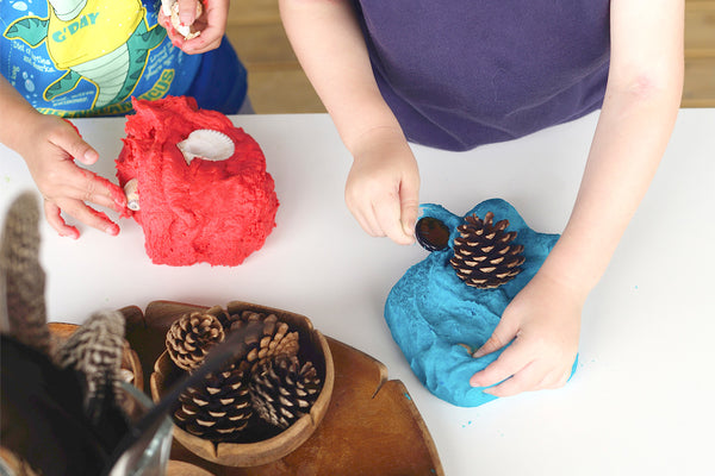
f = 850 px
[request] Of the carved wooden bowl near (283,437) and the white shell near (206,145), which one is farther from the camera?
(a) the white shell
(b) the carved wooden bowl
[reply] (a)
[request] Wider than 9 cm? I mean the carved wooden bowl near (283,437).
(a) No
(b) Yes
[reply] (b)
[request] Before the grasp: does the red play dough near (196,187) fit within a 7 cm grip aperture?
(a) Yes
(b) No
[reply] (b)
[request] How long is the white shell near (206,145) from one end to the other?
(a) 2.6 cm
(b) 1.3 cm
(c) 5.0 cm
(d) 9.7 cm
[reply] (c)
